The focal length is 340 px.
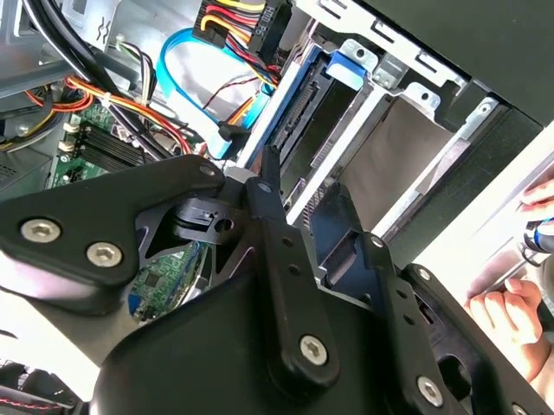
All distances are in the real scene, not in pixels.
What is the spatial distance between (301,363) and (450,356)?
65 mm

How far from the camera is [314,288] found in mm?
80

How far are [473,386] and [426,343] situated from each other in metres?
0.023

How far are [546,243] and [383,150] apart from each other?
214mm

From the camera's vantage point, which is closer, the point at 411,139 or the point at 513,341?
the point at 411,139

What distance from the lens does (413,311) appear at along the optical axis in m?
0.090

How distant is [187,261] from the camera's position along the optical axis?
388mm

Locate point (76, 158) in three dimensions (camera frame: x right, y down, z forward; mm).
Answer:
(-191, -45, 324)

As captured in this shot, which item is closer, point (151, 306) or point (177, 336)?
point (177, 336)

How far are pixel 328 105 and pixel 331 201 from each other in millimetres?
48

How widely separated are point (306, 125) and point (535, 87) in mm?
94

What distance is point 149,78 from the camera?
9.78 inches

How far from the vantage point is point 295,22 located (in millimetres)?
262

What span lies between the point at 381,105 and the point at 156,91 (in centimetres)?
20.4

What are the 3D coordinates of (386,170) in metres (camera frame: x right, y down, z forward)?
(0.081, -0.026, 0.250)

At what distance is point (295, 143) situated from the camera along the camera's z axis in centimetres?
17.3

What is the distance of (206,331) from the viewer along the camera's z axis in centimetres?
6.6

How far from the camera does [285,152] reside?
17.6cm

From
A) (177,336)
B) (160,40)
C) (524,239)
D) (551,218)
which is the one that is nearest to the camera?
(177,336)

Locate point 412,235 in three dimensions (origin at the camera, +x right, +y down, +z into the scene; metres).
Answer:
(0.069, 0.015, 0.173)

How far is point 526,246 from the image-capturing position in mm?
366

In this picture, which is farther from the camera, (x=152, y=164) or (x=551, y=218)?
(x=551, y=218)

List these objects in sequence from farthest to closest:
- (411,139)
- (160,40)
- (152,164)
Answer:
(160,40) → (411,139) → (152,164)
